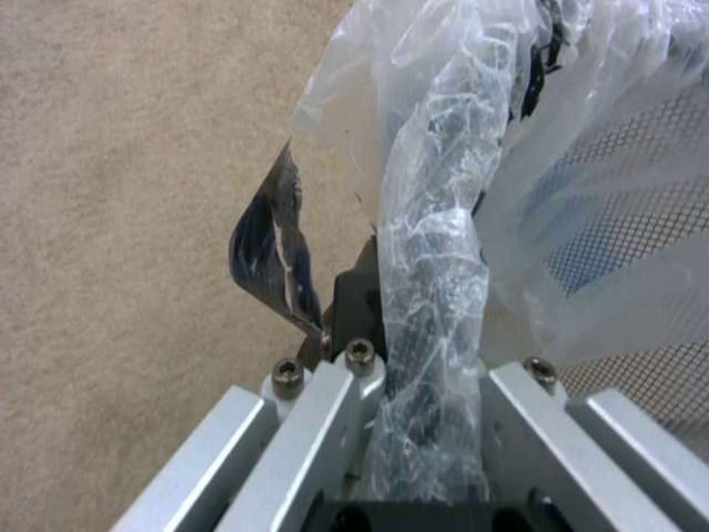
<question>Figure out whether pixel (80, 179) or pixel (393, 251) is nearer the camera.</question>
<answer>Pixel (393, 251).</answer>
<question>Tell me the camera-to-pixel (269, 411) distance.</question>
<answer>8.9cm.</answer>
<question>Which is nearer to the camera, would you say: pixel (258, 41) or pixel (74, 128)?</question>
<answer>Pixel (74, 128).</answer>
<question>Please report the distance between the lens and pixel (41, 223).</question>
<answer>37.3cm.</answer>
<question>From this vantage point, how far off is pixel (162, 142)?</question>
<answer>43.0cm.</answer>
